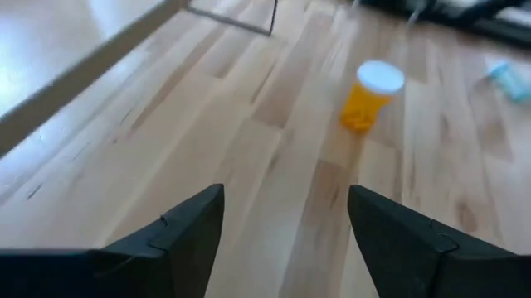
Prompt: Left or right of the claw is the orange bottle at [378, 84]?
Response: Right

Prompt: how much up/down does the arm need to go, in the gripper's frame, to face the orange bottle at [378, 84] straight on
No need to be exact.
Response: 3cm up

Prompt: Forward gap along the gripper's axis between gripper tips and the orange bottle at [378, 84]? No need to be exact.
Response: 17cm

